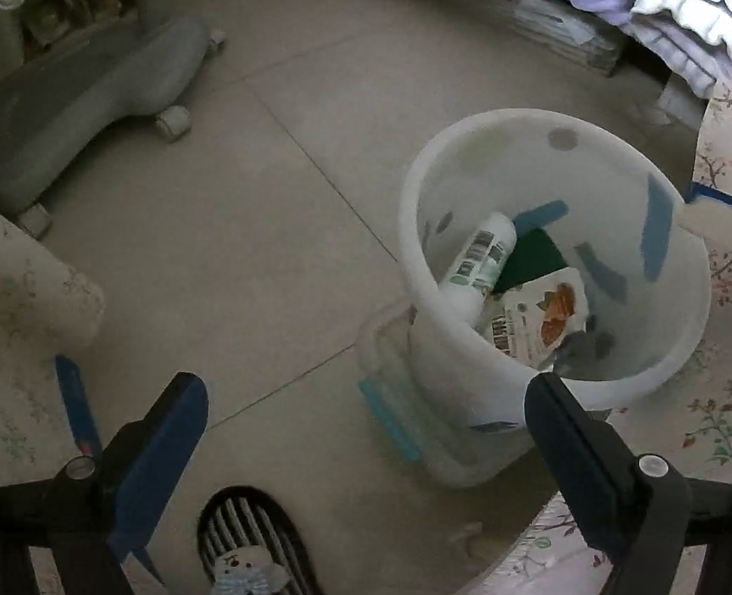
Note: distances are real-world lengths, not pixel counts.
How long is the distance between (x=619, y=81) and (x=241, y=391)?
99.5cm

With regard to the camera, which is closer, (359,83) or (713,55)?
(713,55)

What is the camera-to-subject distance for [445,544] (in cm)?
40.0

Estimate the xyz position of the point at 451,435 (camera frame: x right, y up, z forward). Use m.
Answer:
(0.070, -0.115, 0.339)

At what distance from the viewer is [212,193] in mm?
626

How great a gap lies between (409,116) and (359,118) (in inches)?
3.44

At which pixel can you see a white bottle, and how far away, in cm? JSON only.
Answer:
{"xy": [481, 263], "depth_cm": 29.3}

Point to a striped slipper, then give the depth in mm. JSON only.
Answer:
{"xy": [256, 558], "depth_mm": 344}

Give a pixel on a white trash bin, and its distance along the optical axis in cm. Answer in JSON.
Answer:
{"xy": [551, 152], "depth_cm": 26.6}

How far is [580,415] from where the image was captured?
0.278 ft

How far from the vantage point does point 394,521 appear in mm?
417

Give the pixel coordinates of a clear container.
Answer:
(402,418)

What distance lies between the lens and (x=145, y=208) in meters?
0.617

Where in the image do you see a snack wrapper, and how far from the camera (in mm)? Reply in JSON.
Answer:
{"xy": [542, 319], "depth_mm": 278}

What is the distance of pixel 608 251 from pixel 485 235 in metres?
0.101

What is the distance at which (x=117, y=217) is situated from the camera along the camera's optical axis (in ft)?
2.002

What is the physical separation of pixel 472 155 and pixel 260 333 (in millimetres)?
359

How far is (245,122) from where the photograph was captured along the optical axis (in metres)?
0.700

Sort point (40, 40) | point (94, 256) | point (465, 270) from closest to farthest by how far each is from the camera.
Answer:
1. point (465, 270)
2. point (94, 256)
3. point (40, 40)

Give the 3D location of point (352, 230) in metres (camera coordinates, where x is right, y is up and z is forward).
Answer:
(-0.019, 0.093, 0.590)

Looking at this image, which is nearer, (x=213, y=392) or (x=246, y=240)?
(x=213, y=392)

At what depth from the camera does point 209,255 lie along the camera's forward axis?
575 millimetres
